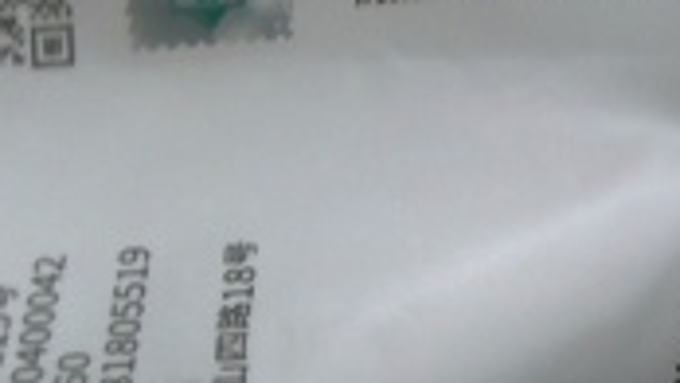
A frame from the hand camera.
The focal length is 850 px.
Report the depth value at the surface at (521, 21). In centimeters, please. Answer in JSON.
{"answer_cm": 6.8}

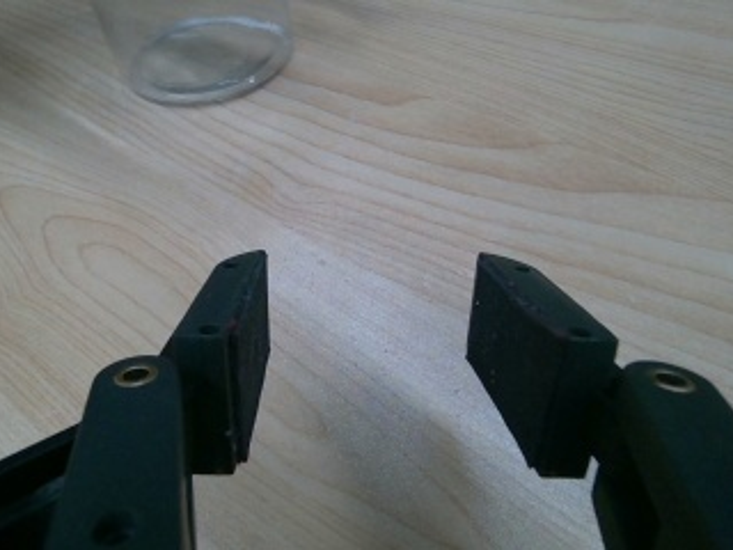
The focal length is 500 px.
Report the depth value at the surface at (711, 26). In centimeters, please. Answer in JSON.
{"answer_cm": 22.5}

